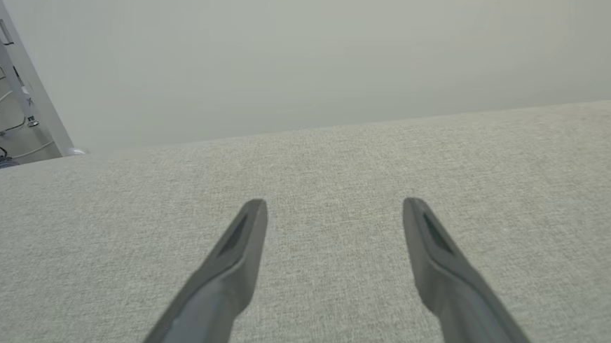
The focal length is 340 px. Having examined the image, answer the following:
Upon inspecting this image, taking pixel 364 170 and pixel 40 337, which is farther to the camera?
pixel 364 170

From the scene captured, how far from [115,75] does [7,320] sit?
452 millimetres

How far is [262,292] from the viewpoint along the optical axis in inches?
6.93

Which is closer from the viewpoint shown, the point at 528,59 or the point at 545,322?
the point at 545,322

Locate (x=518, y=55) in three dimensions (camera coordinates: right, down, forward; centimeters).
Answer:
(35.9, -19.6, 56.4)

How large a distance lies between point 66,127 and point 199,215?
1.635 feet

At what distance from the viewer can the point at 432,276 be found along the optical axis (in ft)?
0.26

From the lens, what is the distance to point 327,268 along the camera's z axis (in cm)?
18.6

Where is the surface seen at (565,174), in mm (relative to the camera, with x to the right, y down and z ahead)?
(191, 2, 241)

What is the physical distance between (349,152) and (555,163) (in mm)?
162

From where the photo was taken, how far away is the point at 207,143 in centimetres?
35.4

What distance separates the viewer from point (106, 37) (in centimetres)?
51.2

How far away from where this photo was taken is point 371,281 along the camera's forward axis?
0.18 metres

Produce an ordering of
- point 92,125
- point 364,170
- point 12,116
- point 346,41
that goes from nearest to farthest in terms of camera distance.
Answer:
1. point 364,170
2. point 346,41
3. point 92,125
4. point 12,116

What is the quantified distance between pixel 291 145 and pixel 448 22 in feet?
1.23

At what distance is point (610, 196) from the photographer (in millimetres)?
216

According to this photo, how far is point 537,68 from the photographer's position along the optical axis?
57.9cm

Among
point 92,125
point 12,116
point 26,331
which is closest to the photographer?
point 26,331

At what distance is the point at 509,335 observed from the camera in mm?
59

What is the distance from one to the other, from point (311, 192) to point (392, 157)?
79 millimetres

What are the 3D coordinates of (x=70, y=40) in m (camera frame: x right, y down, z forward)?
(-0.341, -0.190, 0.512)

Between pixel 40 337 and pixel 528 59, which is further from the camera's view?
pixel 528 59

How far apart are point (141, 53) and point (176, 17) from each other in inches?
3.07
